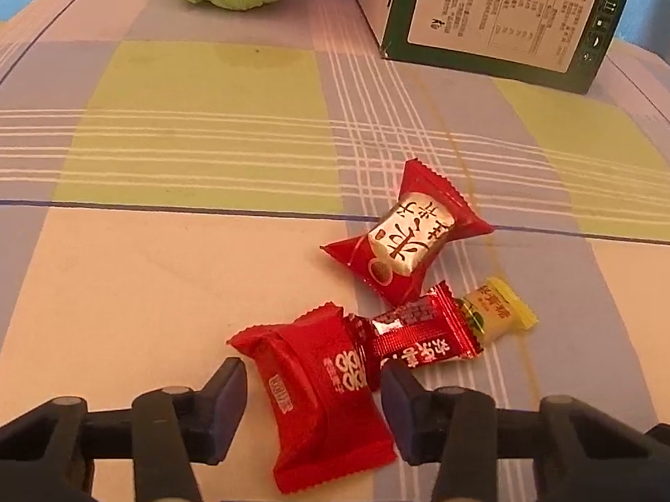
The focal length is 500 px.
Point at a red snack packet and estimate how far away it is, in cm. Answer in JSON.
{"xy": [432, 215], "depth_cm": 20.7}
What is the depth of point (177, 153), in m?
0.259
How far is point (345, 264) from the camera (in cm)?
21.5
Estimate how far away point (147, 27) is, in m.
0.356
